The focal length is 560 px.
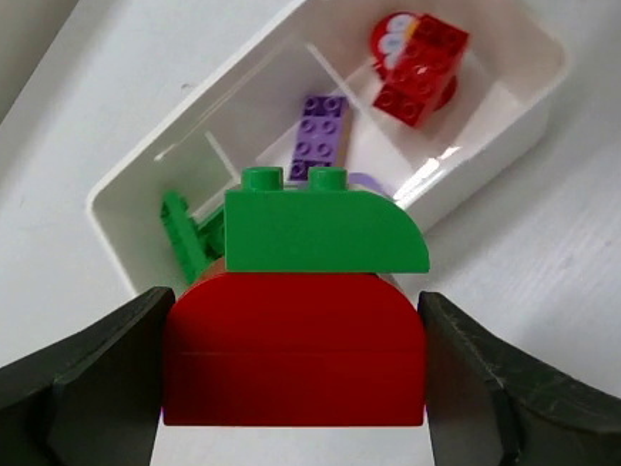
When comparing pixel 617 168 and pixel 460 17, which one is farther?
pixel 460 17

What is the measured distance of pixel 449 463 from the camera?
4.39 inches

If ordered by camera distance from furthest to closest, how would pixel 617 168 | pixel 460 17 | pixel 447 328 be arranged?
pixel 460 17
pixel 617 168
pixel 447 328

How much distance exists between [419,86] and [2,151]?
419 mm

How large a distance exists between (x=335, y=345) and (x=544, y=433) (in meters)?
0.07

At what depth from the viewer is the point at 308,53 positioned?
362 millimetres

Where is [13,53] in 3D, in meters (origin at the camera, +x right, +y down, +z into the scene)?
(-0.281, -0.170, 0.529)

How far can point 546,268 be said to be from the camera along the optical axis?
339mm

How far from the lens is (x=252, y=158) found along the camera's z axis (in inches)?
16.51

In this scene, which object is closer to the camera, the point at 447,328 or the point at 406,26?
the point at 447,328

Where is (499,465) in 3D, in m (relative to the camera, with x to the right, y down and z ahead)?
(0.027, 0.034, 0.080)

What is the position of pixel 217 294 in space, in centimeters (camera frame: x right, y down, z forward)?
(-2.2, 1.4, 13.1)

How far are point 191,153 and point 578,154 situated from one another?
24.8 centimetres

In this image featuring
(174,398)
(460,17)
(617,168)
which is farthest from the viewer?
(460,17)

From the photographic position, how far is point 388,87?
342 millimetres

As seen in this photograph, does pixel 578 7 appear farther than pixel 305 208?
Yes

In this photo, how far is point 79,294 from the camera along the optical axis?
0.47 metres

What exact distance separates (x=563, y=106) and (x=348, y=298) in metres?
0.28

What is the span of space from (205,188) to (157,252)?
0.06 metres

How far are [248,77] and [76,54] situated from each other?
0.26m

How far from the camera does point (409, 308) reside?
0.430ft

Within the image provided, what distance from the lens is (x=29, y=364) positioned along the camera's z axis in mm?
94

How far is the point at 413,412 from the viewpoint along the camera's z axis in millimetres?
134
